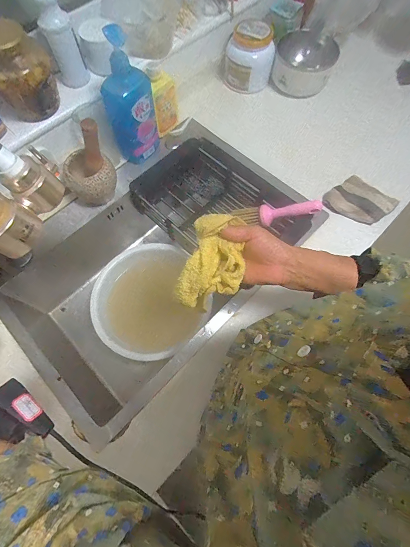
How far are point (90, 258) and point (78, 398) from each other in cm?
42.1

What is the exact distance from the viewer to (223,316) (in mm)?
548

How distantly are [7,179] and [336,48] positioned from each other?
86.1 cm

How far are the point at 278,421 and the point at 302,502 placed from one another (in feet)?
0.18

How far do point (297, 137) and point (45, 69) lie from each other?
759 millimetres

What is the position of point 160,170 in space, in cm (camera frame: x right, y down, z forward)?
(-11.8, -26.8, 73.6)

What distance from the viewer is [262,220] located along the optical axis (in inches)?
26.11

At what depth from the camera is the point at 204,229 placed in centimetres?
37.4

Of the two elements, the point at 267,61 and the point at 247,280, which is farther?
the point at 267,61

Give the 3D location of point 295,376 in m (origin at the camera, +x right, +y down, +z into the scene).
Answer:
(0.074, 0.085, 0.236)

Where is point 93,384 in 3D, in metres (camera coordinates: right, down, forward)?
(-0.239, 0.237, 0.600)

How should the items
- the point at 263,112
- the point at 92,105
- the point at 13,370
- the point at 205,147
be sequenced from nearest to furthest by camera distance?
the point at 13,370
the point at 92,105
the point at 205,147
the point at 263,112

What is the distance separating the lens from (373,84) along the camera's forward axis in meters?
0.77

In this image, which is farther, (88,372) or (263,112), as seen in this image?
(263,112)

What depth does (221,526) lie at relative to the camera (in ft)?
0.54

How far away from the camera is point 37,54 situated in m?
0.49

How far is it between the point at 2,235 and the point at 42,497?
0.809ft

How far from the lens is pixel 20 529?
196mm

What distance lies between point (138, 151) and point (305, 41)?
21.32 inches

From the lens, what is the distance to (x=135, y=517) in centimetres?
19.9

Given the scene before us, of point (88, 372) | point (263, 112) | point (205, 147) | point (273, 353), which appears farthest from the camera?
point (263, 112)

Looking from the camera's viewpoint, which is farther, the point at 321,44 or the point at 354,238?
the point at 321,44

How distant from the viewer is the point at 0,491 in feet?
0.69
